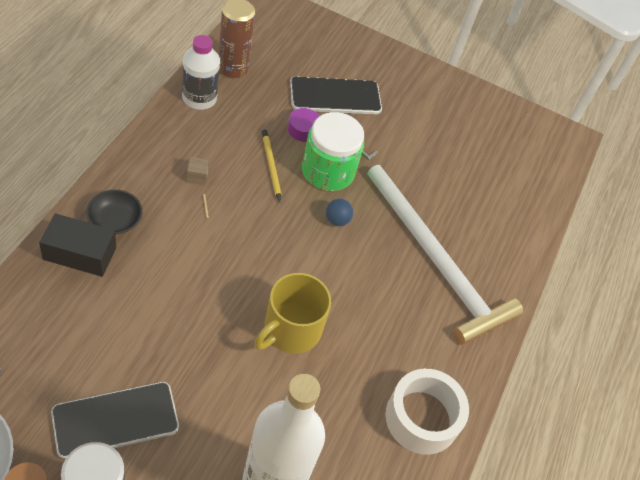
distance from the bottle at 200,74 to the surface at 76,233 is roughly 0.3 m
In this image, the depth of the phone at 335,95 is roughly 1.4 m.
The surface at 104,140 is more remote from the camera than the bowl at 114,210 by 0.9 m.
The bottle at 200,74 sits 1.3 m from the camera.
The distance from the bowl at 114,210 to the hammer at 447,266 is 0.5 m.
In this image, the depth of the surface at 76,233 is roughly 1.2 m.
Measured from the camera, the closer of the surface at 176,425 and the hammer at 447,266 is the surface at 176,425.
